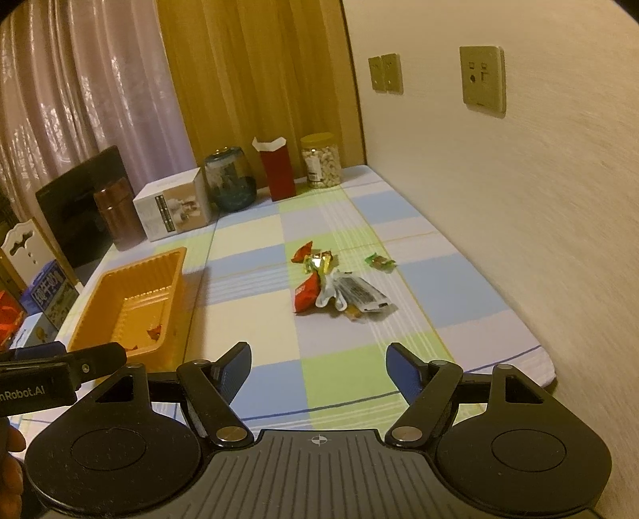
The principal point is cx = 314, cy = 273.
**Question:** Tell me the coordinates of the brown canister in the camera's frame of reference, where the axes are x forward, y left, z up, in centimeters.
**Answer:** (67.4, 56.8, 21.1)

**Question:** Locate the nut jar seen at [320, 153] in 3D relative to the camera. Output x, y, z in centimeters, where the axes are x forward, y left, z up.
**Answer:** (73.9, -0.6, 32.1)

